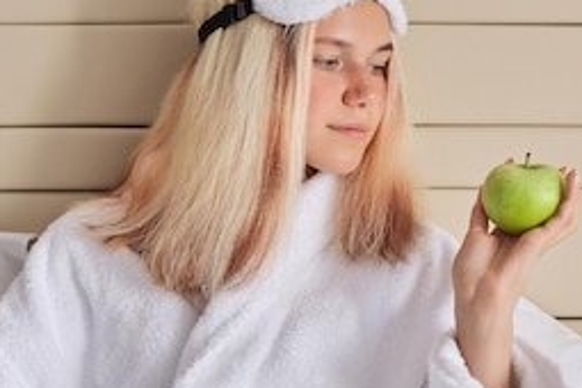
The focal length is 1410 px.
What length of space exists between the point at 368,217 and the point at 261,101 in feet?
0.58

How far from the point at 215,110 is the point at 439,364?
410mm

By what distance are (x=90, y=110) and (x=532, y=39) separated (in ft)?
1.85

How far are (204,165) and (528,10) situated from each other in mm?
478

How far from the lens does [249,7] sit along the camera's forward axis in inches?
63.6

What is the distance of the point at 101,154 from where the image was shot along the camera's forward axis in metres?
1.79

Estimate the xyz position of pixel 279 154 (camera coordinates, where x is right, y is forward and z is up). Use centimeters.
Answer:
(-1, 159, 4)

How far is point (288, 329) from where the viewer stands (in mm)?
1540

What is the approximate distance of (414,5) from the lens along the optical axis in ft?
5.86

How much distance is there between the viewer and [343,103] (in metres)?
1.59

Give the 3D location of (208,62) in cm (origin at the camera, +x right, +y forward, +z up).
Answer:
(-9, 164, 15)

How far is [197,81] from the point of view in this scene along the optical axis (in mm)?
1649

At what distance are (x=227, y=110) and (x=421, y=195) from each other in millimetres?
252

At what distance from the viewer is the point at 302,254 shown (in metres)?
1.59

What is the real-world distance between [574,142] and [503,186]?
370 millimetres

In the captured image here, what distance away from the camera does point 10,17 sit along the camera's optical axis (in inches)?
70.8

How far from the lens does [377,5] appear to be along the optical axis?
1641mm

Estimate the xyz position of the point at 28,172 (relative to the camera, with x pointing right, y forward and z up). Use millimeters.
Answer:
(-331, 1798, 27)
